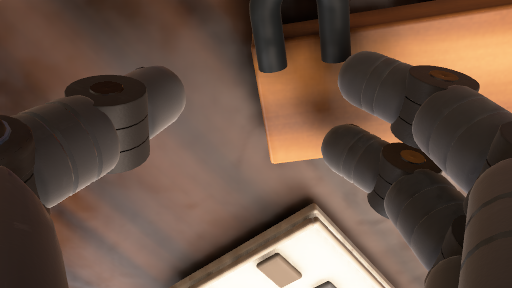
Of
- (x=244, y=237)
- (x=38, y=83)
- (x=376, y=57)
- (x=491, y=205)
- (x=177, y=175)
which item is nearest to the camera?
(x=491, y=205)

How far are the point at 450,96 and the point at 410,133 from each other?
18 mm

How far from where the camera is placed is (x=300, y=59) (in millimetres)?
162

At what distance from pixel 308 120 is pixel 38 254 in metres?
0.128

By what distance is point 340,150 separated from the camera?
0.149m

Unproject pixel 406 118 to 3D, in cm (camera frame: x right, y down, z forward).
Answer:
(4.8, -0.8, 12.4)

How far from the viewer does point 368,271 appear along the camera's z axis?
238mm

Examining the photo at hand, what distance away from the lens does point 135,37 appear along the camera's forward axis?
185 mm

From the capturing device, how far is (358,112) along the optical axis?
17.4cm

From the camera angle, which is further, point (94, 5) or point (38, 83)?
point (38, 83)

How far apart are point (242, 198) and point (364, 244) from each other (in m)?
0.086

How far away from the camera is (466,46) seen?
0.158 metres

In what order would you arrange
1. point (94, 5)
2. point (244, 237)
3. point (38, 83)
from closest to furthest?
1. point (94, 5)
2. point (38, 83)
3. point (244, 237)

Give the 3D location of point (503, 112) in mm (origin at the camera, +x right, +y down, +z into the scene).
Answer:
(63, -8, 99)

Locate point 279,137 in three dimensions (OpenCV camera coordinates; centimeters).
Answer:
(1.1, -0.3, 18.1)

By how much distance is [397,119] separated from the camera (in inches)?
5.04

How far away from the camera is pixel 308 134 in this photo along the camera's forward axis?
18.0cm

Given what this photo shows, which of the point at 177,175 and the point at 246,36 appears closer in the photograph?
the point at 246,36

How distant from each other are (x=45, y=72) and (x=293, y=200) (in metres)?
0.150

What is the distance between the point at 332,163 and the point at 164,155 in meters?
0.105

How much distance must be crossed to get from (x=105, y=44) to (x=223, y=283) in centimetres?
16.1

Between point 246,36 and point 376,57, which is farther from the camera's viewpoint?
point 246,36

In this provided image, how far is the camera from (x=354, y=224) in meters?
0.243
